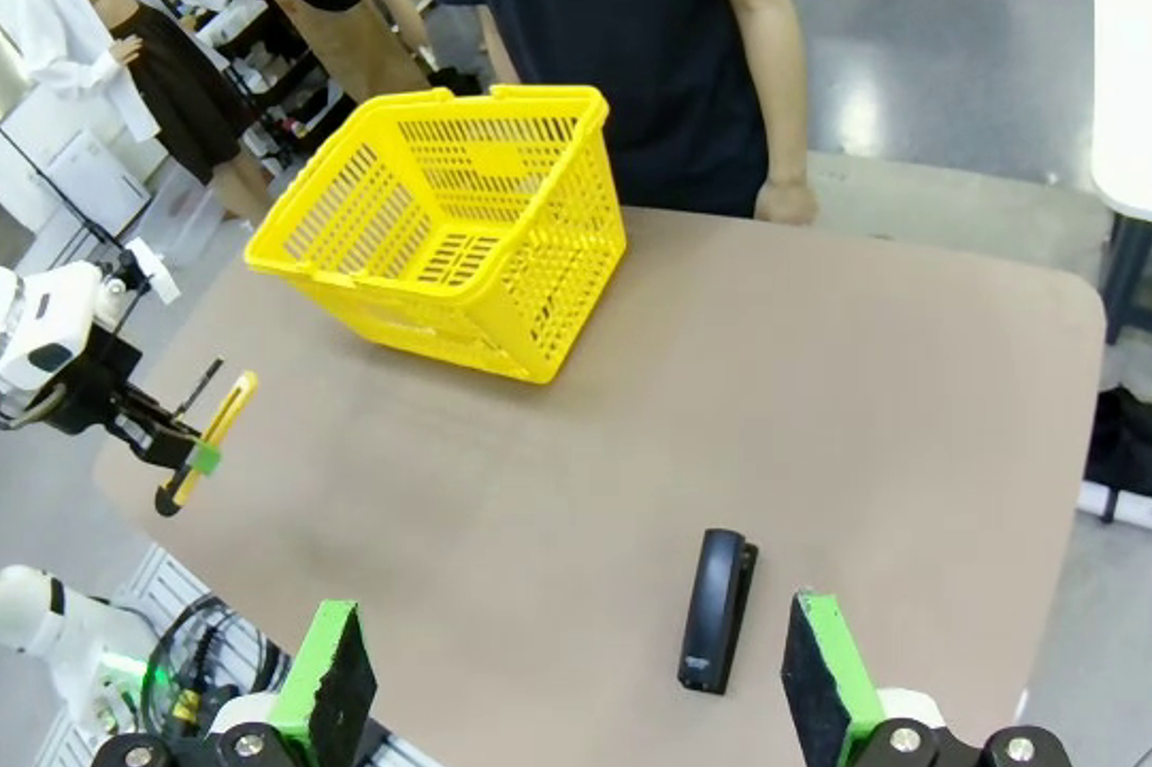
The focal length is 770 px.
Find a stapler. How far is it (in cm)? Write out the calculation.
Pixel: (716, 608)
Endpoints: (699, 691), (733, 531)
Size in the image = √((733 − 699)² + (691 − 531)²) = 164 px
Physical size ≈ 11.8 cm
Distance = focal length × physical size ÷ size in the image = 770 × 11.8 ÷ 164 = 55.4 cm
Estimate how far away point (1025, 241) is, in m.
1.679
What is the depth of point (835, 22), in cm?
241.3
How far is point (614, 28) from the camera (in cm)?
82.7
